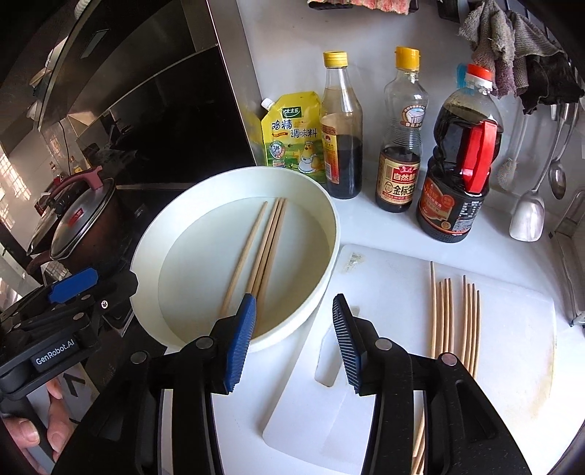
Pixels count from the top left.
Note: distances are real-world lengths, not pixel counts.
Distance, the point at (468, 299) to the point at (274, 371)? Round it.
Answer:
25 cm
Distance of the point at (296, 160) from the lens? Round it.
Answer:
40 cm
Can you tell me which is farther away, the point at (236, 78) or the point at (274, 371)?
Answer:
the point at (236, 78)
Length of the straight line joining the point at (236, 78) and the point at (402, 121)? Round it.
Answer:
26 cm
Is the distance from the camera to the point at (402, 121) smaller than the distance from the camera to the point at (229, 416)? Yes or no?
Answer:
no
